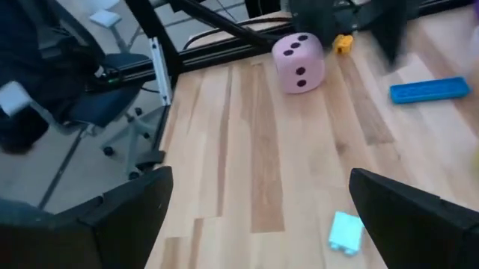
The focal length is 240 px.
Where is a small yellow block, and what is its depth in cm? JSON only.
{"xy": [342, 43], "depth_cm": 48.0}
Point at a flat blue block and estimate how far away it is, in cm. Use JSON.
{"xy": [429, 90], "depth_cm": 37.2}
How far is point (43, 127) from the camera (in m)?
1.231
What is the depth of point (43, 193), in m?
1.691
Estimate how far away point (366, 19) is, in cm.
20.1
